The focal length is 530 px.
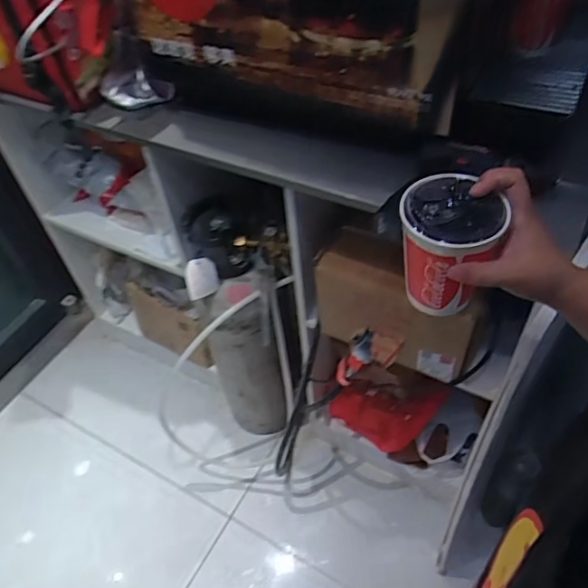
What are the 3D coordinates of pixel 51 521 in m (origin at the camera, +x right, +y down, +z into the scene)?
(-0.617, 0.578, 1.355)

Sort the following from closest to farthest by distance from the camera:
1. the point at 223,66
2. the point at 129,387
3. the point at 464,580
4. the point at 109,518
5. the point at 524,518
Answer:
the point at 524,518
the point at 223,66
the point at 464,580
the point at 109,518
the point at 129,387

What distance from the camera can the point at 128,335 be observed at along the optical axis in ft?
5.389

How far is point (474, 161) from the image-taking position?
694 mm

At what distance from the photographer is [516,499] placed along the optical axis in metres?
1.075

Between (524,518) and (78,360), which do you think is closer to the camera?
(524,518)

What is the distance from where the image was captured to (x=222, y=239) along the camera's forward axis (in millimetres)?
1045

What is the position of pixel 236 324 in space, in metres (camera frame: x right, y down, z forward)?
(-0.120, 0.064, 1.117)

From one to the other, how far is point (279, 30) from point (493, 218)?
17.27 inches

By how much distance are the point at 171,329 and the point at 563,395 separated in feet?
3.098

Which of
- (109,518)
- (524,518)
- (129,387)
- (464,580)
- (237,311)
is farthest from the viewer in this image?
(129,387)

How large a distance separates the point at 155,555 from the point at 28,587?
0.956ft

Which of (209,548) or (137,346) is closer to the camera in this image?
(209,548)

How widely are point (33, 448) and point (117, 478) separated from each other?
0.271 metres

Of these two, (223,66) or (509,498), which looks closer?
(223,66)

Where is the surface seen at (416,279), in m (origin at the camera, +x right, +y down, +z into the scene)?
(0.110, -0.013, 0.480)

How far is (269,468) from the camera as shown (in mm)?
1398

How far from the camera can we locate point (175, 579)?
126.3 centimetres

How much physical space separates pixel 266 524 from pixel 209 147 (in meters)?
0.927

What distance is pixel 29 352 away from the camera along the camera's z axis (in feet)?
5.530

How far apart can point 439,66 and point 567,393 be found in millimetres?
729

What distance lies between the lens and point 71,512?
1.369 m

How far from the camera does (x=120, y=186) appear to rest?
4.126ft
